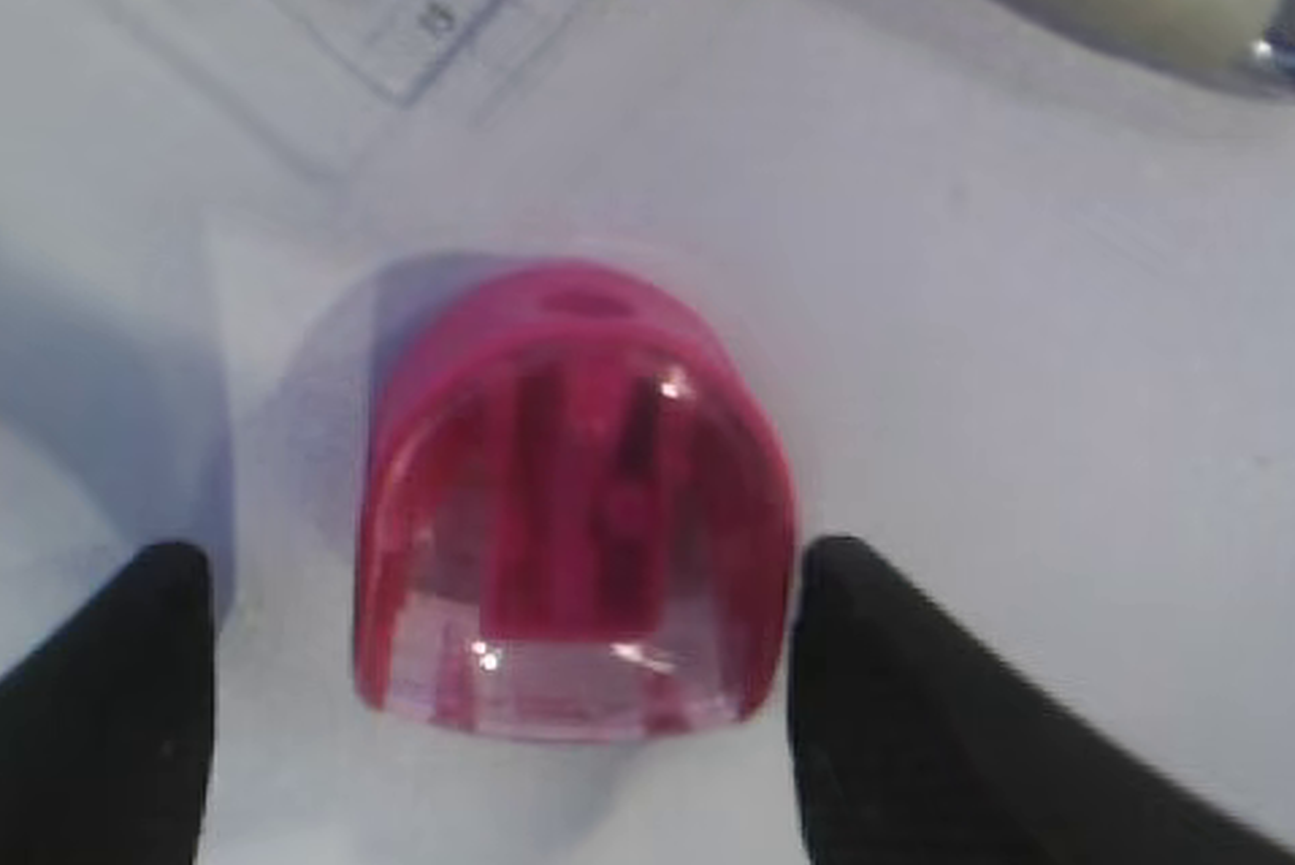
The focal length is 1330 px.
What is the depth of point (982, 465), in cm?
12.4
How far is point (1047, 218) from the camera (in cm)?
11.6
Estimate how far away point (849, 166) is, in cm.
11.5
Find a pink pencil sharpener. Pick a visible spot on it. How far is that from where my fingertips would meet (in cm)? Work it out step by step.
Where the fingertips would meet: at (508, 634), depth: about 12.0 cm
Pink pencil sharpener: at (578, 532), depth: about 10.8 cm
Forward = object depth - fingertip depth = 10.8 - 12.0 = -1.2 cm
Right of the fingertips: about 0.5 cm
Down from the fingertips: about -1.2 cm
Distance = sqrt(forward^2 + right^2 + down^2) = sqrt((-1.2)^2 + 0.5^2 + (-1.2)^2) = 1.8 cm
